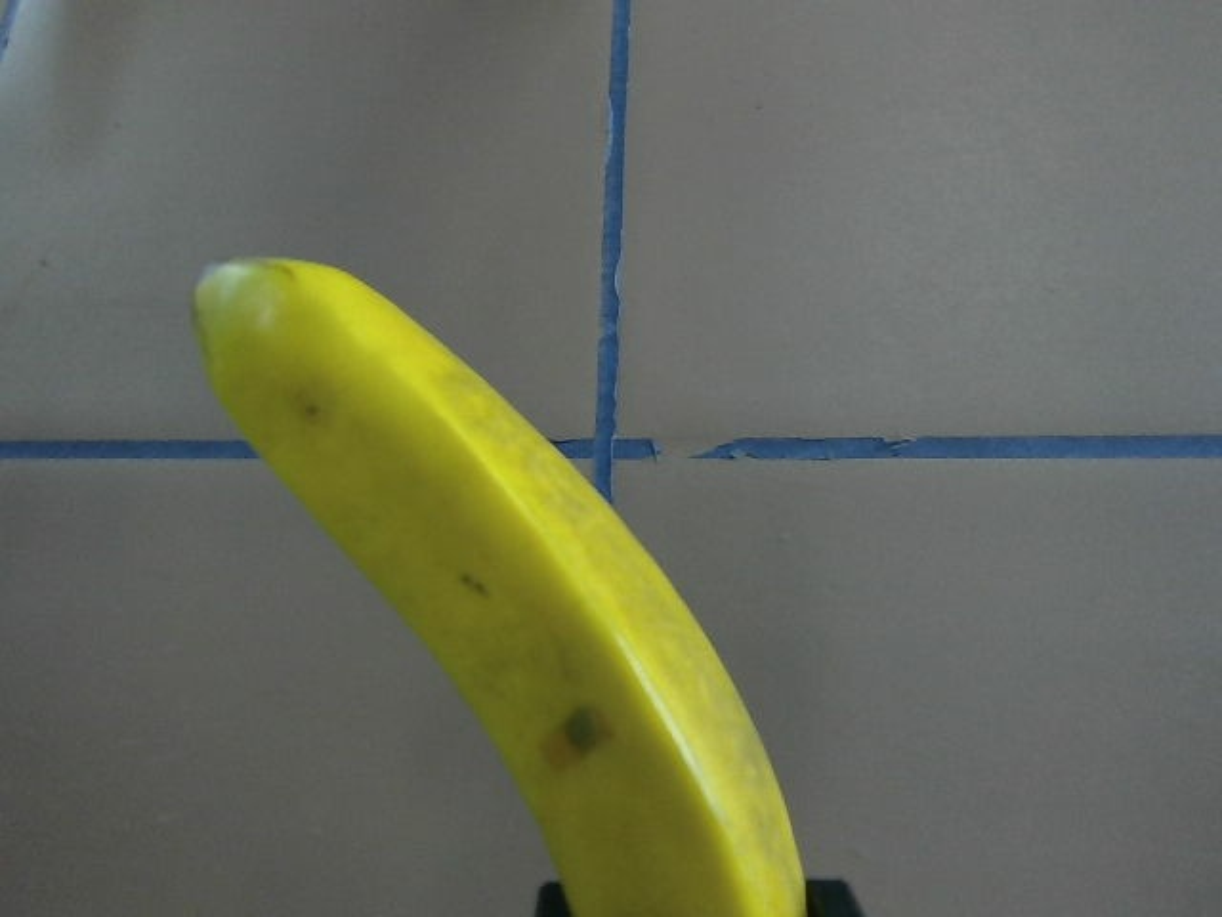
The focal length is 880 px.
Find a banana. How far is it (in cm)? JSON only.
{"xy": [587, 669], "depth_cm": 11.4}
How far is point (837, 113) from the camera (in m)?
0.447
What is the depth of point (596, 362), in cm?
42.2
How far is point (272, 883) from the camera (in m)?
0.367
